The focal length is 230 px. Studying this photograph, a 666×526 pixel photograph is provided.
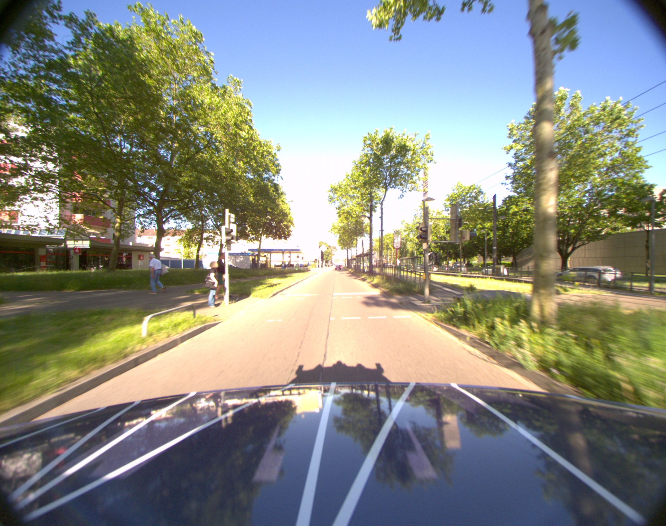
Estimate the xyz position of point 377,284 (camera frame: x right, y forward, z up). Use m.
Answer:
(2.84, 15.44, -1.23)

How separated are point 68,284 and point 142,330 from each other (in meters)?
11.3

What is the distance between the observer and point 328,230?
54.5m

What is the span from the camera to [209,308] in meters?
7.90

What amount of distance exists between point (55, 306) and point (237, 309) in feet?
19.6

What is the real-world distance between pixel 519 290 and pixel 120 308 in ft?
56.3

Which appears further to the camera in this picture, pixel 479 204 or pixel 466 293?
pixel 479 204

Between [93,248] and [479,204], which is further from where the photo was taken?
[93,248]

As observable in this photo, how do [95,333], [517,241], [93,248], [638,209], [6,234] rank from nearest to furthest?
[95,333], [6,234], [638,209], [93,248], [517,241]

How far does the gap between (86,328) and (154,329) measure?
1.46 metres

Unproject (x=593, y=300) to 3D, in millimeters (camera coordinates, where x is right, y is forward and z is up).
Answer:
(10839, 9786, -1445)

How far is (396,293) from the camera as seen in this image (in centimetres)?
1117

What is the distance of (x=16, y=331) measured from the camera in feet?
16.2

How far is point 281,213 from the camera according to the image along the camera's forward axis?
24395 mm

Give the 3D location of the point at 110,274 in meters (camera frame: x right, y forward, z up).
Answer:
(-16.61, 17.33, -0.67)

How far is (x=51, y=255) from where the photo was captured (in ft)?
87.3

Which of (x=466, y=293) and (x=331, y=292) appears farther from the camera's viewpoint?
(x=331, y=292)

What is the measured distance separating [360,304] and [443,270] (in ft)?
90.1

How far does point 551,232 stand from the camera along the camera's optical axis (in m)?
3.67

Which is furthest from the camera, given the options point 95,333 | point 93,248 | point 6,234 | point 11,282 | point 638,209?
point 93,248

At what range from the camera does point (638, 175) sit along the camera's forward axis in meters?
25.4

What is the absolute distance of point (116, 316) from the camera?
6090mm

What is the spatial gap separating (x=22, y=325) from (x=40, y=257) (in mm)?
31249
